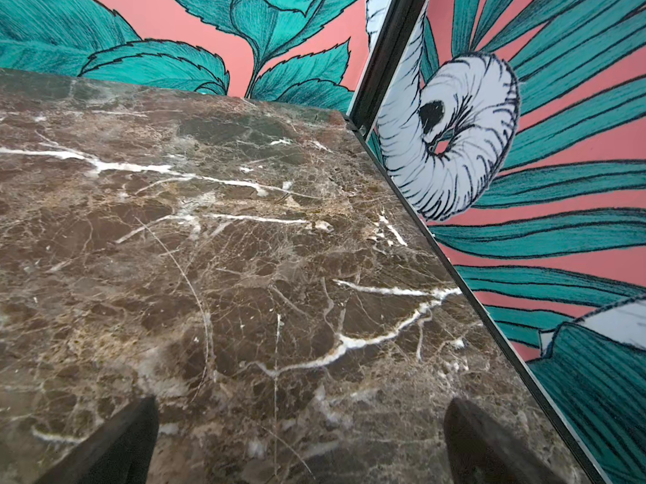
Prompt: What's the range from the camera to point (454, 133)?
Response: 36.1 centimetres

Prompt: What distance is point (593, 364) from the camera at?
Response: 25.4 centimetres

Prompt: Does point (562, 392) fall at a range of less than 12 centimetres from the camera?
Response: No

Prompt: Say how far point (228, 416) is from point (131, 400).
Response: 4.9 centimetres

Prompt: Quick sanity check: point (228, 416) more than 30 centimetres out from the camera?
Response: No

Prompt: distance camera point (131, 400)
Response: 14.0 centimetres

